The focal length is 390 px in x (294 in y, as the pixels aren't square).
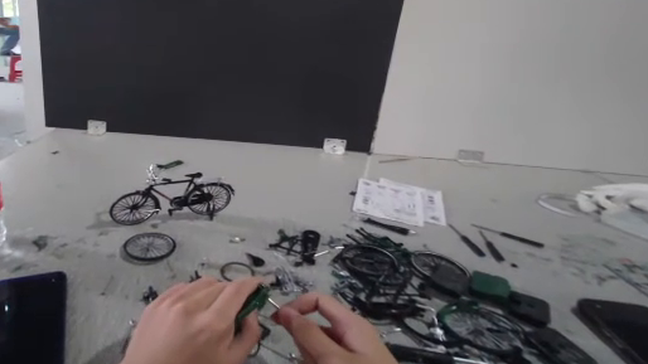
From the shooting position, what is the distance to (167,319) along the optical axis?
1.083 feet

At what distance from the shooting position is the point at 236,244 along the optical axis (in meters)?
0.571

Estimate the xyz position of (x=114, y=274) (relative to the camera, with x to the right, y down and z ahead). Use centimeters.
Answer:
(-23.8, 14.5, 46.5)

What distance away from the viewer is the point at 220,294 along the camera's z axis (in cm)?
34.8

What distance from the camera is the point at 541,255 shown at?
730 mm

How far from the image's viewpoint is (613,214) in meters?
0.910

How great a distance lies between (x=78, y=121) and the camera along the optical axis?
83.2 centimetres

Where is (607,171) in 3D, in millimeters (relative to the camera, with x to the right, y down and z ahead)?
(609, -64, 1177)

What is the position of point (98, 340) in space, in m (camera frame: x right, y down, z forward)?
(-0.211, 0.197, 0.395)

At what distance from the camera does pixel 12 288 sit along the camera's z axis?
510mm

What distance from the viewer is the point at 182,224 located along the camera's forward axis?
1.933 ft

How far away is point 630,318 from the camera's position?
25.01 inches
